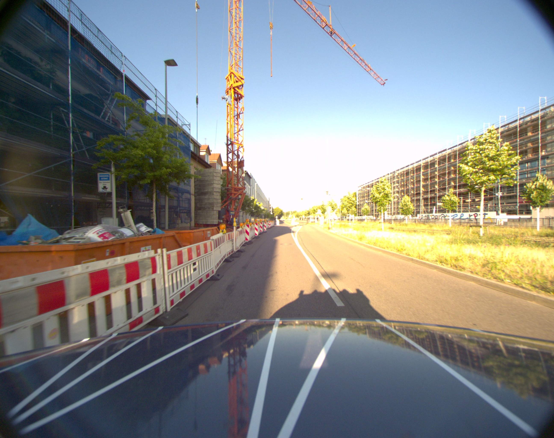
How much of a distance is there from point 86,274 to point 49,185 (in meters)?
7.30

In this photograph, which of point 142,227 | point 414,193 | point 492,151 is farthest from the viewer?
point 414,193

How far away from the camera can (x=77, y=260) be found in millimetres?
2723

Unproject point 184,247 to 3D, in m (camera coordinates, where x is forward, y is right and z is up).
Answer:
(6.30, -3.04, -0.87)

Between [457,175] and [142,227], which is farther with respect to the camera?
[142,227]

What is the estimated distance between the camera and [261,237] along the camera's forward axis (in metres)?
18.4

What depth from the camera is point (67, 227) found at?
23.9 feet

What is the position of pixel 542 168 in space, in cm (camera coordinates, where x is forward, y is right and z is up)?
(3369, 4575, 909)

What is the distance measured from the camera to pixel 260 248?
438 inches

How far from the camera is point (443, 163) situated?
182 ft

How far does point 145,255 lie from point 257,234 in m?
12.4

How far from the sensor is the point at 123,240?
3700 mm

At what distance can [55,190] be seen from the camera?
7287mm

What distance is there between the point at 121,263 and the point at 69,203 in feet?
21.2

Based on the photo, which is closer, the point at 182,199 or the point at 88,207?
the point at 88,207

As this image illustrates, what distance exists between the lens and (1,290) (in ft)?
8.68

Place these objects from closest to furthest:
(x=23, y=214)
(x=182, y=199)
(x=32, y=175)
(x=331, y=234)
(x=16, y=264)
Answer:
(x=16, y=264) < (x=32, y=175) < (x=23, y=214) < (x=182, y=199) < (x=331, y=234)

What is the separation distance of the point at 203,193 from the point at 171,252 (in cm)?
941

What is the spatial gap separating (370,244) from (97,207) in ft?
46.8

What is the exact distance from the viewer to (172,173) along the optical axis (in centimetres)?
863

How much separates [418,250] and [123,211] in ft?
45.1

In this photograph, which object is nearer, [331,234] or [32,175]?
[32,175]

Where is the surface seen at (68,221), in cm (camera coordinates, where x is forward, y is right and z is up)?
(823, -888, -2)
